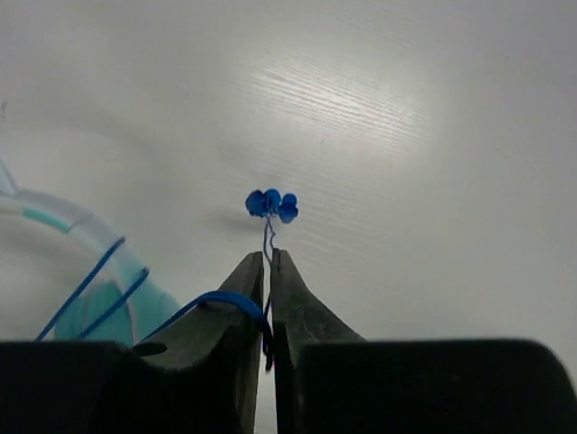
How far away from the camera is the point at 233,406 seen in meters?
0.06

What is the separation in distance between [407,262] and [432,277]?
0.03m

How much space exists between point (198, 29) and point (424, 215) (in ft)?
0.80

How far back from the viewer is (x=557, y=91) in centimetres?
41.0

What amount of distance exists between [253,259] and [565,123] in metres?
0.40

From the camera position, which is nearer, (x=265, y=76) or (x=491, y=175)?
(x=265, y=76)

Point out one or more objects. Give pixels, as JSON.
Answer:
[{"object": "thin dark blue cord", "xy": [225, 297]}]

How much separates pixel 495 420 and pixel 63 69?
390 mm

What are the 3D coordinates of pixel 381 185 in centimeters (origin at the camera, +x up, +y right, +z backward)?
(2.7, 7.9, -39.0)

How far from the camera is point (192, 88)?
363 mm

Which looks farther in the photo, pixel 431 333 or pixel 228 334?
pixel 431 333

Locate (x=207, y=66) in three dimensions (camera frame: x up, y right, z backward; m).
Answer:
(0.121, -0.065, -0.363)

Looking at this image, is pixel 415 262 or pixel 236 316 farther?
pixel 415 262

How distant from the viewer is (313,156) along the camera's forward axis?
380 millimetres

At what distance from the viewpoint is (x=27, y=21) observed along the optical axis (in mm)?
341

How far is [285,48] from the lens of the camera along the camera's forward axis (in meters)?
0.37

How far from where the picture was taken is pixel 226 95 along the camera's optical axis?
36.7 centimetres

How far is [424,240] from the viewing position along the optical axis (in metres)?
0.40
